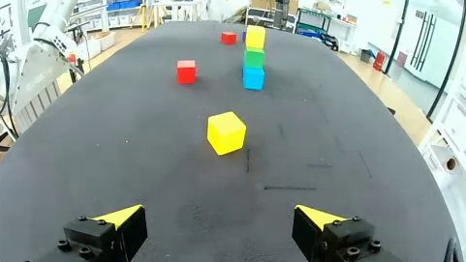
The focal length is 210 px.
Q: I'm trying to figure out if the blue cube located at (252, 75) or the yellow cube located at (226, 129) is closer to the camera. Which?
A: The yellow cube sits closer.
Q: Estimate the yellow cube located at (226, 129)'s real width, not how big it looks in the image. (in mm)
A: I'd put it at 43 mm.
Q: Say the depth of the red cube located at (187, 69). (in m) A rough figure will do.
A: Depth: 0.32 m.
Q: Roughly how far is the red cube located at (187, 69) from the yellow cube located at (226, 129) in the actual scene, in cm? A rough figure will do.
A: It comes to 17 cm.
